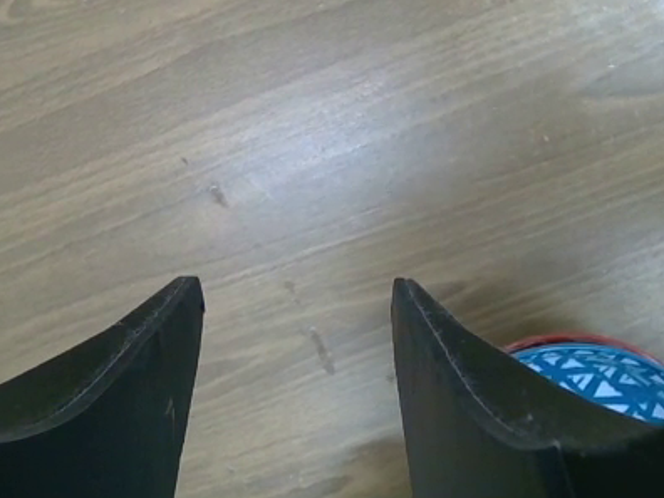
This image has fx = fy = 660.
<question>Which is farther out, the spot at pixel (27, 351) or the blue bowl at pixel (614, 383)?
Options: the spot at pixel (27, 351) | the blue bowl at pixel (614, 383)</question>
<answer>the spot at pixel (27, 351)</answer>
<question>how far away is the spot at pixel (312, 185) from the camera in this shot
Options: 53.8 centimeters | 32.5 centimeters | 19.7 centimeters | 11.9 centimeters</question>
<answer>32.5 centimeters</answer>
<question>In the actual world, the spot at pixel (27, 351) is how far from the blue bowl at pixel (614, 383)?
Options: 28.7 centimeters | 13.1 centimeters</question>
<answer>28.7 centimeters</answer>
